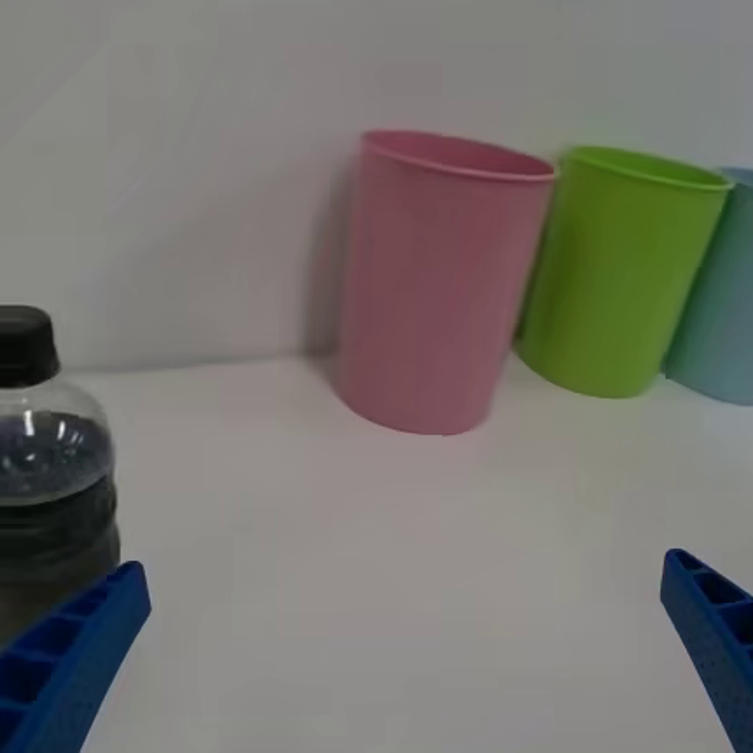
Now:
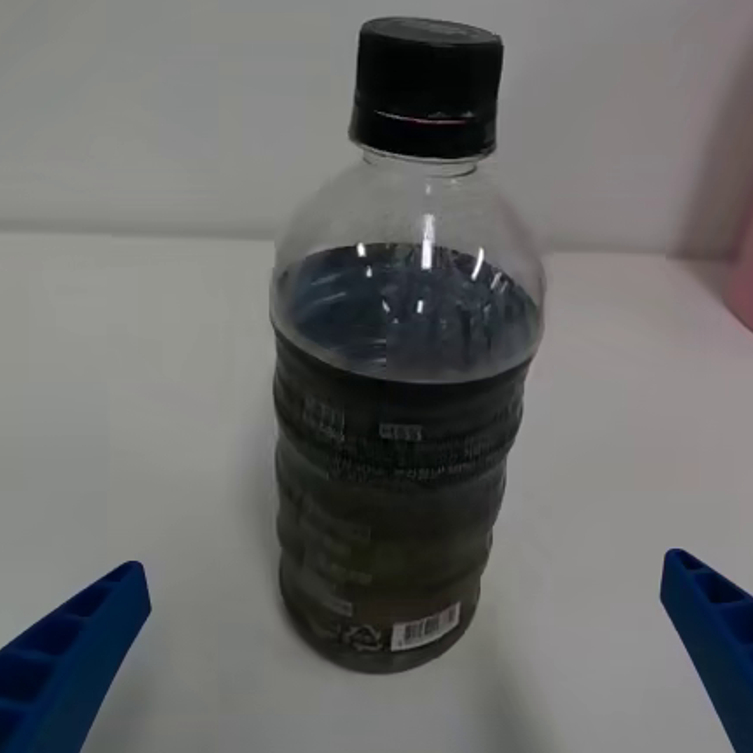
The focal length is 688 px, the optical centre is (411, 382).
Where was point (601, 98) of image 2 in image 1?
[216, 251]
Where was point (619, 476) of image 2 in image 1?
[236, 530]
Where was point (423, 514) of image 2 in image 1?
[51, 580]
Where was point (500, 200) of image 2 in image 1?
[150, 330]
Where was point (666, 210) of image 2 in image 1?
[285, 323]
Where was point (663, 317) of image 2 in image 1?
[285, 405]
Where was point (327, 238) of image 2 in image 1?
out of view
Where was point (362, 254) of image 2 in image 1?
out of view
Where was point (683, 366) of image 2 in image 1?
[295, 441]
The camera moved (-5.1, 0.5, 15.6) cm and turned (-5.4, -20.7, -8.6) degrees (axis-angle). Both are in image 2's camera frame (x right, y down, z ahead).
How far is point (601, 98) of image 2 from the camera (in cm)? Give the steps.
Same point in image 1: (216, 251)
Lens distortion: small
With the camera's turn undone = (216, 251) rotated by (5.4, 20.7, 8.6) degrees = (494, 178)
Shift in x = 494 - 601 = -107 px
Pixels from centre = 494 - 411 = 83 px
Depth = (focal length * move right - pixels from centre * move ahead) / shift = (688 * (-5.1) - 83 * 15.6) / (-107) = (-3508.8 - 1294.8) / (-107) = -4803.6 / (-107) = 44.9 cm
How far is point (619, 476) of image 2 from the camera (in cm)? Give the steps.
Same point in image 1: (236, 530)
Lens distortion: small
With the camera's turn undone = (236, 530) rotated by (5.4, 20.7, 8.6) degrees = (474, 451)
Shift in x = 474 - 619 = -145 px
Pixels from centre = 474 - 411 = 63 px
Depth = (focal length * move right - pixels from centre * move ahead) / shift = (688 * (-5.1) - 63 * 15.6) / (-145) = (-3508.8 - 982.8) / (-145) = -4491.6 / (-145) = 31.0 cm
